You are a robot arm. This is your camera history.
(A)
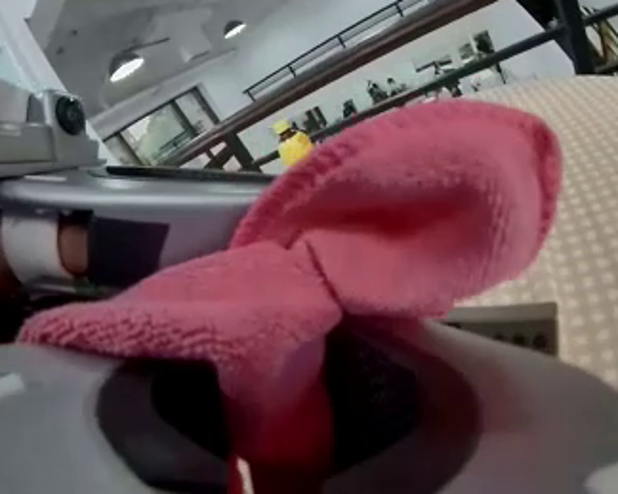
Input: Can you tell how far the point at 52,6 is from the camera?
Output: 104.8 cm
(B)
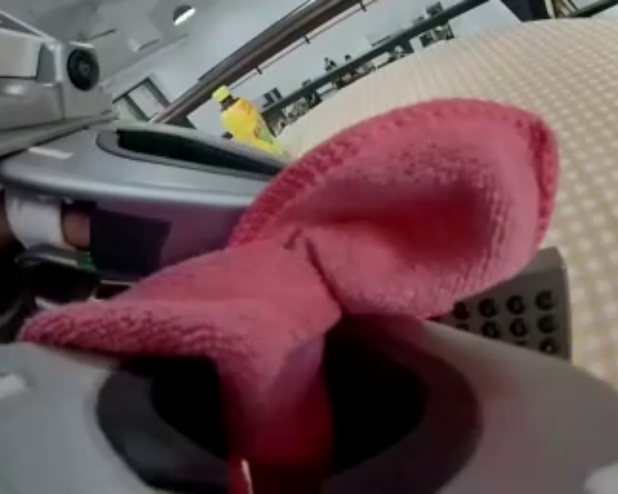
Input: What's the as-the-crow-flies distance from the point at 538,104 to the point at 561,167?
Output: 12.5 cm
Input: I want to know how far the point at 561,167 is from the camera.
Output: 23.8 cm
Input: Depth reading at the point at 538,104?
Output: 29.2 cm
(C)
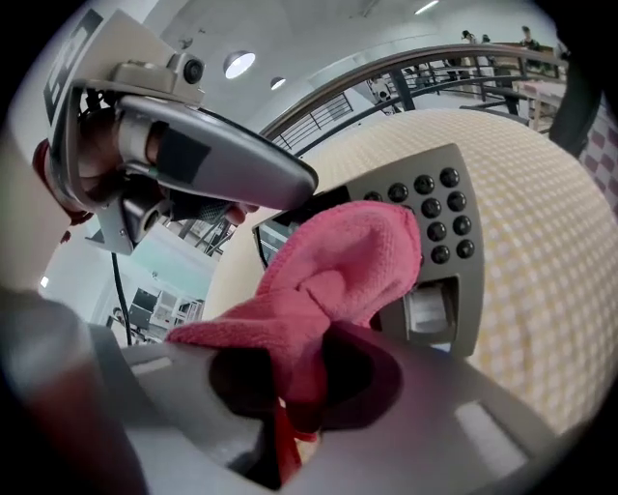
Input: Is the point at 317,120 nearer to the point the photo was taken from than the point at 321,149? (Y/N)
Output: N
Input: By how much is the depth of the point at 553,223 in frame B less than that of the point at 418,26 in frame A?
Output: 48.0 cm
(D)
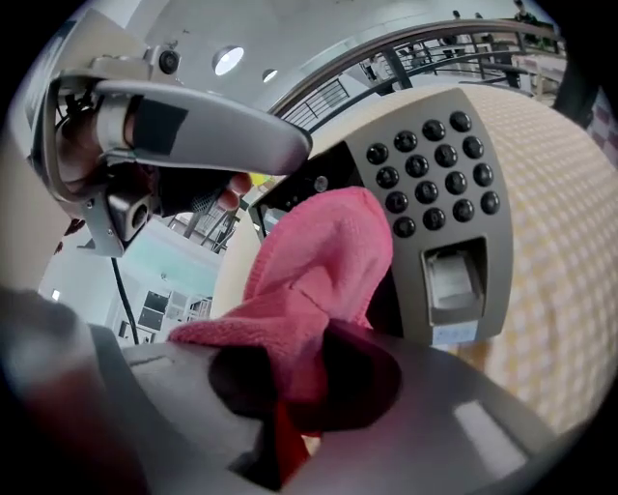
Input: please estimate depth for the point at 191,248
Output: 144.7 cm
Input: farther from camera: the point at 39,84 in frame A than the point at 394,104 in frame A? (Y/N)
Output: Y
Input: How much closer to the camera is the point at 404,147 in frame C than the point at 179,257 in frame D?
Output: 113.0 cm
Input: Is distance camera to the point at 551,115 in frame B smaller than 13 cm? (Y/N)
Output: N
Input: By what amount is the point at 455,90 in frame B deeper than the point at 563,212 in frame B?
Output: 20.2 cm
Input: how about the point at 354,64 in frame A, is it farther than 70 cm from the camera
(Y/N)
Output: Y
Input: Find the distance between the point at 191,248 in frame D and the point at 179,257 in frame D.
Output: 19.3 cm
